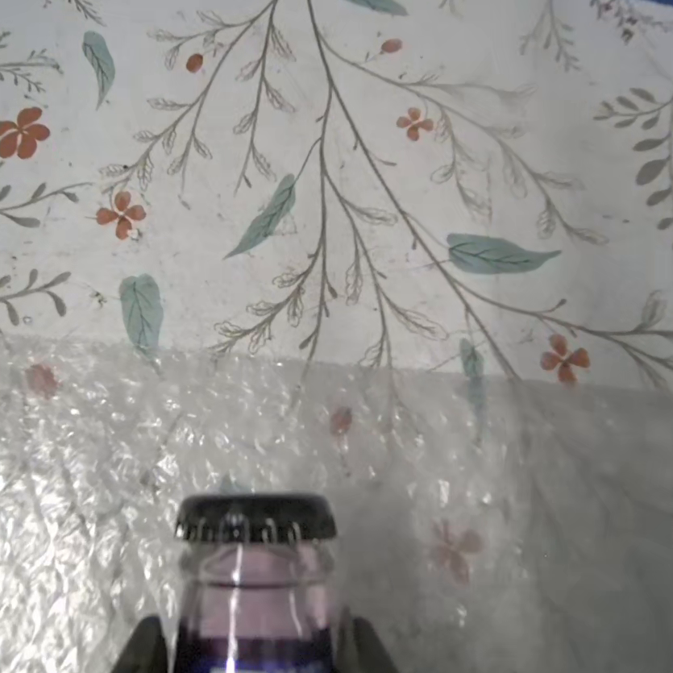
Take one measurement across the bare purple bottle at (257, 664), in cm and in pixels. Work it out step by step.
Actual size ≈ 2.1 cm
Opposite edges: (174, 664), (333, 664)
Size in pixels = 333 - 174 = 159 px
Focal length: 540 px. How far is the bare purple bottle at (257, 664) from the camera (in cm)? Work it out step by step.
Depth = focal length × actual size / size in pixels = 540 × 2.1 / 159 = 7.1 cm
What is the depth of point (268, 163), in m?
0.179
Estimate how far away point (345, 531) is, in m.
0.141
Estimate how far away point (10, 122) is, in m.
0.182
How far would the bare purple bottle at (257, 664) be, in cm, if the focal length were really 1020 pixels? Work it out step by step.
Depth = focal length × actual size / size in pixels = 1020 × 2.1 / 159 = 13.5 cm
